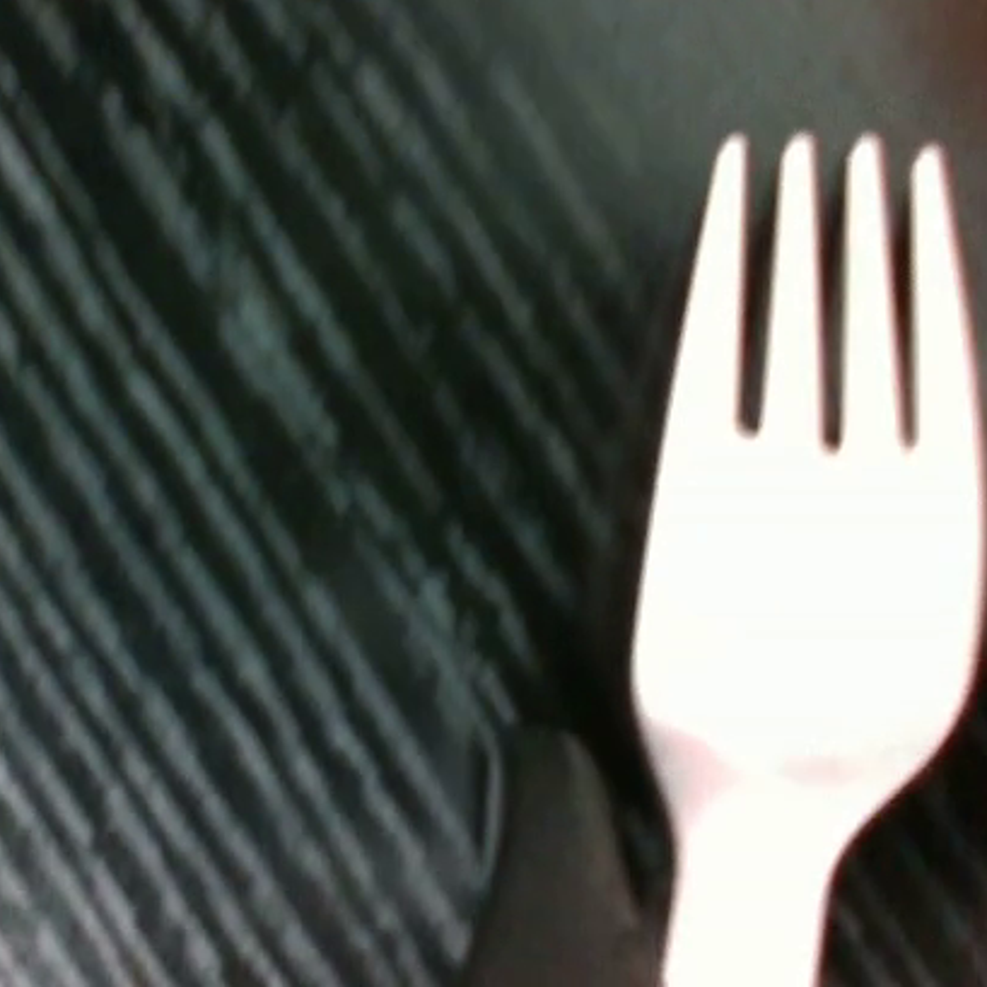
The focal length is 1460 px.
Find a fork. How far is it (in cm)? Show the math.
Location: (814, 626)
Edges: (645, 546), (985, 586)
Apparent span = √((985 − 645)² + (586 − 546)²) = 342 px
Actual span ≈ 2.7 cm
Depth = focal length × actual span / apparent span = 1460 × 2.7 / 342 = 11.5 cm
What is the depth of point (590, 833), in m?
0.097
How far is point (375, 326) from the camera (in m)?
0.125
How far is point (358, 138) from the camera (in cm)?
12.3
